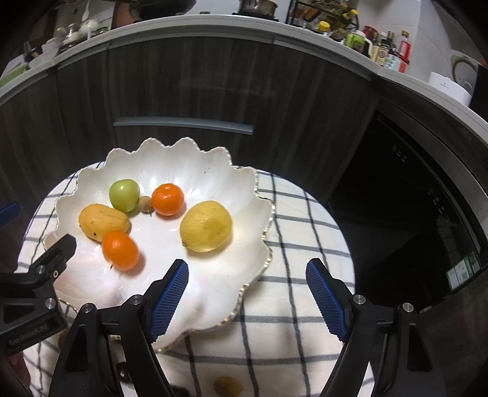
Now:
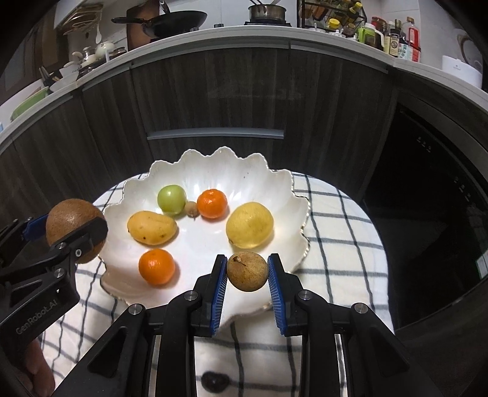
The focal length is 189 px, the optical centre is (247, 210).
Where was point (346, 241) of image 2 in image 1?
[311, 247]
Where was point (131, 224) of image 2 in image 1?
[82, 219]
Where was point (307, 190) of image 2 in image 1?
[272, 190]
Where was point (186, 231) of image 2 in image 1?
[139, 229]
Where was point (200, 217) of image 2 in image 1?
[154, 213]
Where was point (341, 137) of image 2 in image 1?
[312, 139]
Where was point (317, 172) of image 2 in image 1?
[283, 171]
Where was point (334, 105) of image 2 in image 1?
[309, 106]
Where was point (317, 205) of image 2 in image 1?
[282, 208]
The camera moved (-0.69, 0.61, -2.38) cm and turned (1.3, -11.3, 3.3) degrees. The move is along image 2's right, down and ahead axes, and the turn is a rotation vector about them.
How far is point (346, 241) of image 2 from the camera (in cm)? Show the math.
In image 1: (311, 247)
Lens distortion: too large to triangulate
Depth ≈ 26.1 cm
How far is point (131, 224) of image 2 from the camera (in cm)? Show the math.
In image 1: (82, 219)
Lens distortion: too large to triangulate
Depth ≈ 23.6 cm
